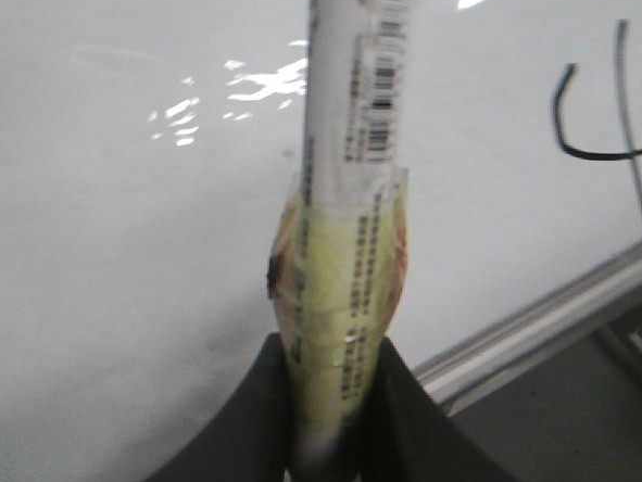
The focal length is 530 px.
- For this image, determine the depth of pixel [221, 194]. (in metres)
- About 0.177m.
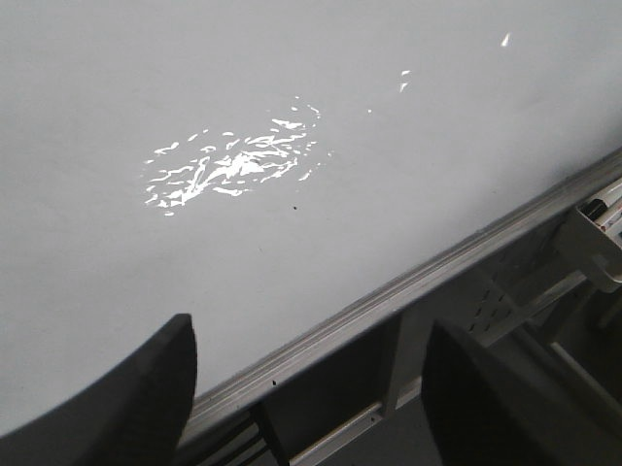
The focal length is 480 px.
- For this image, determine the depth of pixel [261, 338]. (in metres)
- About 0.268m.
